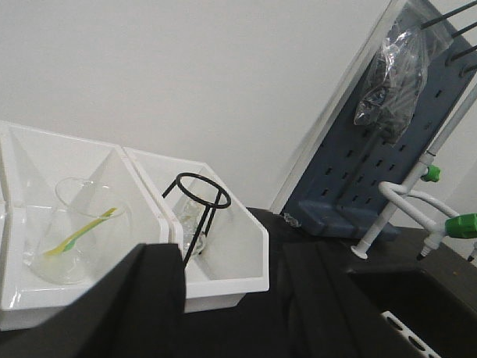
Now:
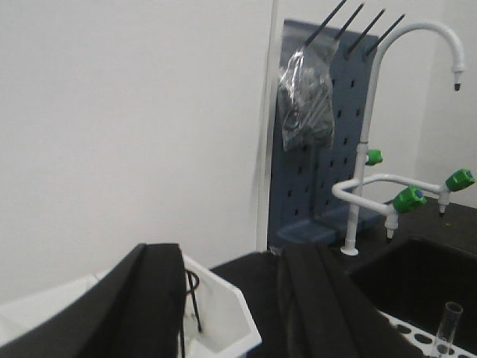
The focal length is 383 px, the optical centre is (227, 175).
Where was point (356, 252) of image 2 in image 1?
[365, 257]
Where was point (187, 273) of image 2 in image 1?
[219, 189]
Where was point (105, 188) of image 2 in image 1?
[168, 71]
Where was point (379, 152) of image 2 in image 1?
[438, 171]
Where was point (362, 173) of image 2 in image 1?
[413, 183]
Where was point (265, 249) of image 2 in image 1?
[278, 213]
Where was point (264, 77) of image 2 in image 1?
[365, 40]
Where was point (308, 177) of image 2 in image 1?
[352, 164]
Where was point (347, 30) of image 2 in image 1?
[463, 35]
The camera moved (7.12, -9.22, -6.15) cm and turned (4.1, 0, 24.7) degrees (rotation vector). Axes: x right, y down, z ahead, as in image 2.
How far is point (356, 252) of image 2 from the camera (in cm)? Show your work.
In image 1: (365, 257)
Lens distortion: small
With the camera's turn undone = (365, 257) rotated by (-4.1, 0, -24.7) degrees = (394, 219)
Shift in x = 394 − 356 = 38 px
Pixels from centre = 394 − 227 = 167 px
Depth = (focal length × move right − pixels from centre × move ahead) ÷ shift = (383 × 7.12 − 167 × (-6.15)) ÷ 38 = (2726.96 − (-1027.05)) ÷ 38 = 3754.01 ÷ 38 = 98.8 cm
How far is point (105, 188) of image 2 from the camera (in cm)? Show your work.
In image 1: (168, 71)
Lens distortion: small
With the camera's turn undone = (168, 71) rotated by (-4.1, 0, -24.7) degrees = (137, 133)
Shift in y = 133 − 188 = -55 px
Pixels from centre = 133 − 175 = -42 px
Depth = (focal length × move down − pixels from centre × move ahead) ÷ shift = (383 × (-9.22) − (-42) × (-6.15)) ÷ (-55) = (-3531.26 − 258.3) ÷ (-55) = -3789.56 ÷ (-55) = 68.9 cm
